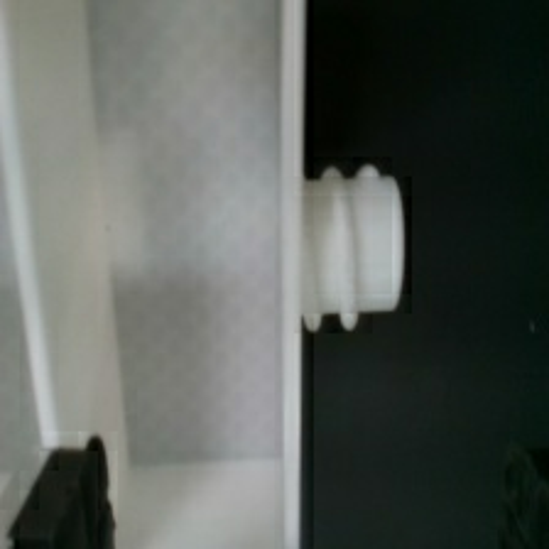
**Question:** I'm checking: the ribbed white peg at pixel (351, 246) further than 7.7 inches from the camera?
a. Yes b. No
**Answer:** b. No

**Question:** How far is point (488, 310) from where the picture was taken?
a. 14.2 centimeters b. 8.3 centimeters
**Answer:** a. 14.2 centimeters

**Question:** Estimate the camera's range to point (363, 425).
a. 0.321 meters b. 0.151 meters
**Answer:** b. 0.151 meters

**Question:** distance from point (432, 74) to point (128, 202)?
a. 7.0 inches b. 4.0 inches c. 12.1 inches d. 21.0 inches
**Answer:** b. 4.0 inches

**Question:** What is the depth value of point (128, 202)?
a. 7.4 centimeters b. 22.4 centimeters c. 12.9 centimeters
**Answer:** c. 12.9 centimeters

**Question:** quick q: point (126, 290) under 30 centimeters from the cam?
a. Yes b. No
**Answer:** a. Yes

